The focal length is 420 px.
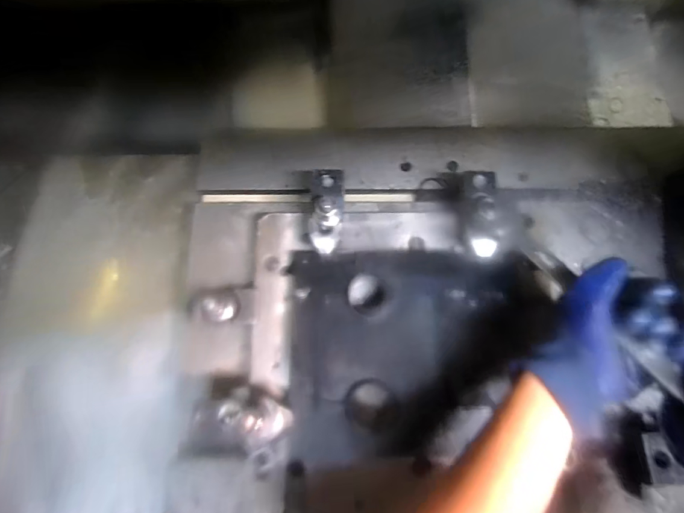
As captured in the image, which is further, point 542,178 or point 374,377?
point 542,178

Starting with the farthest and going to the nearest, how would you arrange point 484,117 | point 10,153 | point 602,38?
point 602,38, point 10,153, point 484,117

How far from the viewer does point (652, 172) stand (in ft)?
1.75

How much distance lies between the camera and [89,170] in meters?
0.63

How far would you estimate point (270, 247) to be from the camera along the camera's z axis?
0.49 m

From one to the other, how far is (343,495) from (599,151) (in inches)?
20.43

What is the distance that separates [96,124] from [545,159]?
3.738 feet

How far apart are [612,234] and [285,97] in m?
0.80

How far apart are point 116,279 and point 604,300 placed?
1.822 ft

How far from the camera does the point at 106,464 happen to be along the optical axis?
1.742 feet

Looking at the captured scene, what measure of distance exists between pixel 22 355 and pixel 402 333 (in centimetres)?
50.9

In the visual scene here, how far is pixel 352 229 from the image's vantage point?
493mm

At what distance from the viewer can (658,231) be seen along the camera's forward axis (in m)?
0.52

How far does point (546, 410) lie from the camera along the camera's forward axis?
309 mm

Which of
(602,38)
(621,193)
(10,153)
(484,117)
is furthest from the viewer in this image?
(602,38)

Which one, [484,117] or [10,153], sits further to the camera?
[10,153]

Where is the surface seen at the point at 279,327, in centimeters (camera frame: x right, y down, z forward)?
(-7.0, 8.0, 46.8)

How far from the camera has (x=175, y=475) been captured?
0.47 metres

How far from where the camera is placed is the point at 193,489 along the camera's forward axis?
455mm

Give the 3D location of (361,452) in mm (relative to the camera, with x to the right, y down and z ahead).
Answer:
(21, 203, 432)

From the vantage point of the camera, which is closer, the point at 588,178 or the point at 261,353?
the point at 261,353

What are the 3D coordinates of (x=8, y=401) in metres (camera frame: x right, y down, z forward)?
(-0.441, 0.191, 0.552)

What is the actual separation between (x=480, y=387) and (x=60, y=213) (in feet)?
1.92
